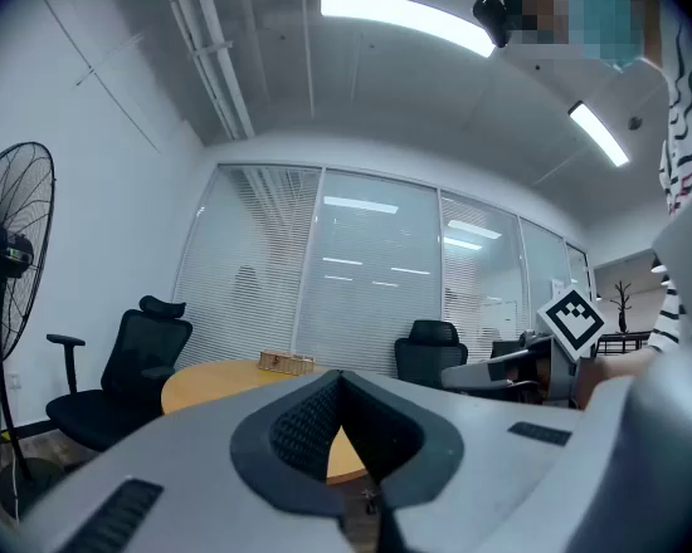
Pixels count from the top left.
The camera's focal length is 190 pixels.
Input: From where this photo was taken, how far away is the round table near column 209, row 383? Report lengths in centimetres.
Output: Maybe 61.2 cm.
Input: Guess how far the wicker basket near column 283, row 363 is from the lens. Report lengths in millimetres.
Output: I'd estimate 986 mm.
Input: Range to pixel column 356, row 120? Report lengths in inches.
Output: About 71.4 in.
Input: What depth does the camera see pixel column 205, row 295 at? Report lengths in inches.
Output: Roughly 52.0 in.
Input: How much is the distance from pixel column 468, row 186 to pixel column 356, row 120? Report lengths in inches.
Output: My estimate is 57.5 in.
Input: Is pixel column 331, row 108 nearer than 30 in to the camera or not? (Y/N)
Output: N.
